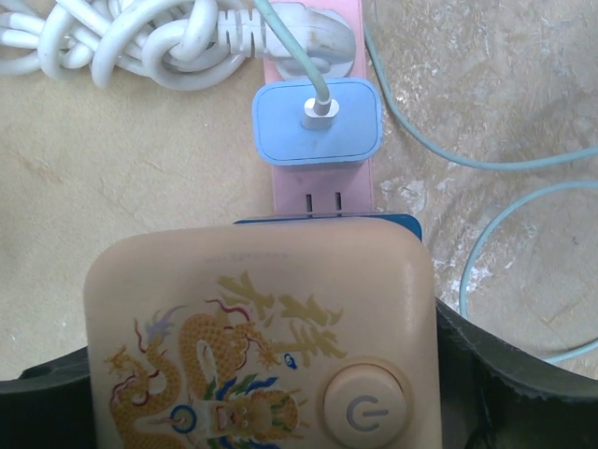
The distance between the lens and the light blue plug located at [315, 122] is 128 mm.
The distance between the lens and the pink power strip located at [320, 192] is 175 mm.
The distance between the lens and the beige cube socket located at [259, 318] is 63 mm.
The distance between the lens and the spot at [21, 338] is 224 mm.
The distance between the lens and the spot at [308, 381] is 63 mm.
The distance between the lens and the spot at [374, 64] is 192 mm.
